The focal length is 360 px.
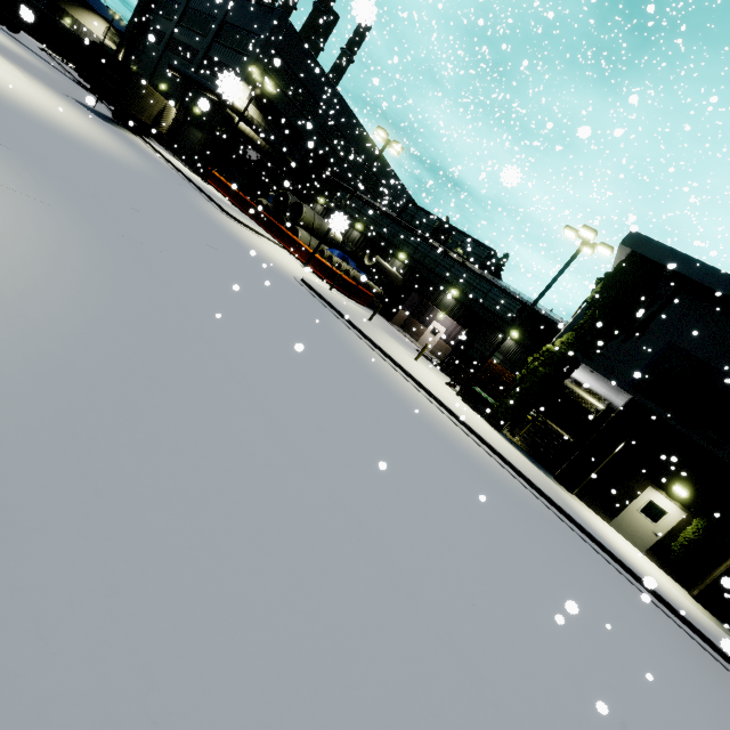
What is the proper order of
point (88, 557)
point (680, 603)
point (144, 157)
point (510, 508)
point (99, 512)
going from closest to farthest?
point (88, 557), point (99, 512), point (510, 508), point (680, 603), point (144, 157)

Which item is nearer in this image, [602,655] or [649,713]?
[649,713]

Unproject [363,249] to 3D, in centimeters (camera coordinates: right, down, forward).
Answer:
(-16, -1107, 3491)

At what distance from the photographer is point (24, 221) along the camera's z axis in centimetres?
601

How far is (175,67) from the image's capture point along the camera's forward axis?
34.8 metres

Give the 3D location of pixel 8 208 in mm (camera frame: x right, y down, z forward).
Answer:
(-5932, -2610, 6074)

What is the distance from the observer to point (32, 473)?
2.79 m

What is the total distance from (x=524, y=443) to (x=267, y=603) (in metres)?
21.0

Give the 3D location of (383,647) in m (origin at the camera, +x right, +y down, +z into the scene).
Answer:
(0.18, 2.70, 3.50)

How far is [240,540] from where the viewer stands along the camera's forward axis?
3.47 meters

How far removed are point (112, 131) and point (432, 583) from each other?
1178 inches

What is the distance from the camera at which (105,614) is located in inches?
92.5

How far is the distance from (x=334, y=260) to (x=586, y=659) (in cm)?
2748

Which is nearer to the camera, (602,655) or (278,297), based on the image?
(602,655)

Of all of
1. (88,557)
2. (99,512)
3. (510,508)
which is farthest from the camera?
(510,508)

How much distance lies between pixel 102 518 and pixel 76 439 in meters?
0.87

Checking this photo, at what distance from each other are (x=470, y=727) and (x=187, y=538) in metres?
3.12

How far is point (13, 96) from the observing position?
43.7ft

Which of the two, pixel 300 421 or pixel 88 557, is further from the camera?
pixel 300 421

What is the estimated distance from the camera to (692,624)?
10758 millimetres

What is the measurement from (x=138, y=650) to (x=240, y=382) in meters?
4.12

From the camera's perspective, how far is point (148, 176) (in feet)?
57.5

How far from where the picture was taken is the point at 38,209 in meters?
6.76
